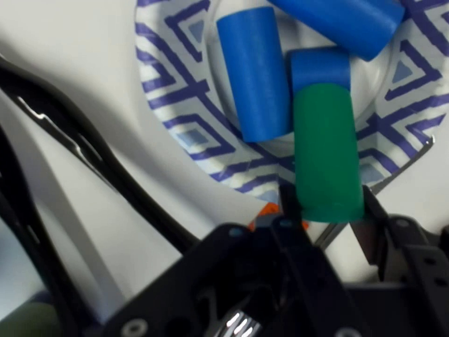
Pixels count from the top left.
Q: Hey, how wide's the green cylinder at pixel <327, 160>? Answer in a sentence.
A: The real-world width of the green cylinder at pixel <327, 160> is close to 1.1 in.
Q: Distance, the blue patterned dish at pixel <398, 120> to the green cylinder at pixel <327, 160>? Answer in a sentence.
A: The green cylinder at pixel <327, 160> lies at a distance from the blue patterned dish at pixel <398, 120> of about 2.0 in.
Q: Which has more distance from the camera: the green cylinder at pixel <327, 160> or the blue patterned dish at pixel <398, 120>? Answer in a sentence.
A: In this photo, of the blue patterned dish at pixel <398, 120> and the green cylinder at pixel <327, 160>, the more distant one is the blue patterned dish.
